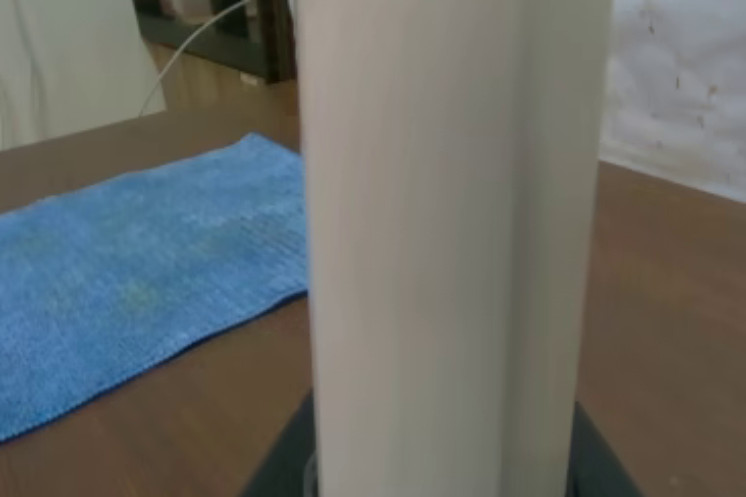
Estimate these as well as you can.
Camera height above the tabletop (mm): 228
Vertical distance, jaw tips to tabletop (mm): 159
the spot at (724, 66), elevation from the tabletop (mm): 95
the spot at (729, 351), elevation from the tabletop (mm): 0
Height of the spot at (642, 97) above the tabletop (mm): 60
